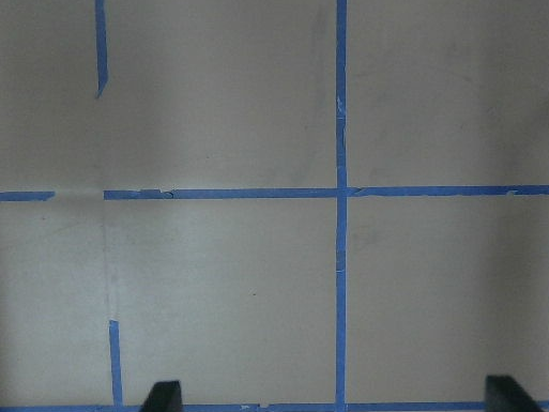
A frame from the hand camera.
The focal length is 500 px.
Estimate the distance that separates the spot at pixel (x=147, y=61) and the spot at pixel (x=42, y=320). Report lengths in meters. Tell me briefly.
Estimated: 0.300 m.
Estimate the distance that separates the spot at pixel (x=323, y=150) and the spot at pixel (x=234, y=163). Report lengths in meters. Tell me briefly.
Estimated: 0.093 m.
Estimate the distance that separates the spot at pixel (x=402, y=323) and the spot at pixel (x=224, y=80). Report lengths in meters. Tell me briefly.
Estimated: 0.320 m.
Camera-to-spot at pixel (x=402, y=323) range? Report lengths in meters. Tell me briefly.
0.534 m or so.
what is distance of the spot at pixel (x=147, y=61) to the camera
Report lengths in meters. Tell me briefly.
0.512 m, roughly.
